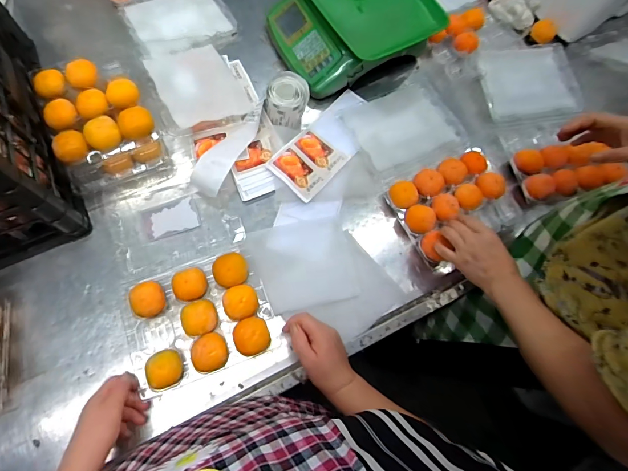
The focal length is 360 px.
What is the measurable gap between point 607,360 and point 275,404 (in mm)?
369

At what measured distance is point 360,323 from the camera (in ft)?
2.080

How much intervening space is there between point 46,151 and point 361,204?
0.560 m

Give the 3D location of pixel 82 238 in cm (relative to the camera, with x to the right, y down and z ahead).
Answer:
(-40.3, 0.5, 58.9)

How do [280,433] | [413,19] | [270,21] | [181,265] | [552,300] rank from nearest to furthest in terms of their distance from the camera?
[280,433], [552,300], [181,265], [413,19], [270,21]

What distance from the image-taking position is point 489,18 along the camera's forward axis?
880 mm

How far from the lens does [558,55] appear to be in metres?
0.846

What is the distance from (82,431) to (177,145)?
50.2cm

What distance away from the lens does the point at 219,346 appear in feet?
1.797

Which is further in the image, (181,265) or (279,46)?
(279,46)

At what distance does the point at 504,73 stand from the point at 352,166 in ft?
1.470

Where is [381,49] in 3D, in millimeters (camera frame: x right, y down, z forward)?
(126, -358, 679)

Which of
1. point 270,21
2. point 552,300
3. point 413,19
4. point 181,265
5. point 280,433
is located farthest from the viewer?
point 270,21

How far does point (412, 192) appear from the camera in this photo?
67.2cm

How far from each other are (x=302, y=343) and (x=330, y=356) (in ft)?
0.142

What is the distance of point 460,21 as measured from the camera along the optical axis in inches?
32.73

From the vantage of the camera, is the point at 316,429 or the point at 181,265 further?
the point at 181,265

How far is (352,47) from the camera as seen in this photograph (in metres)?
0.693

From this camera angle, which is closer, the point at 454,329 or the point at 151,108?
the point at 151,108

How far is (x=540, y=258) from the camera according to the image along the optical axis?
587mm

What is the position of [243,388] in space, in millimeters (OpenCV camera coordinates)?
(-113, 234, 573)

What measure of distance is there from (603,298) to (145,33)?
0.902m

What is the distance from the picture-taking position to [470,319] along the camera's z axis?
2.301 feet
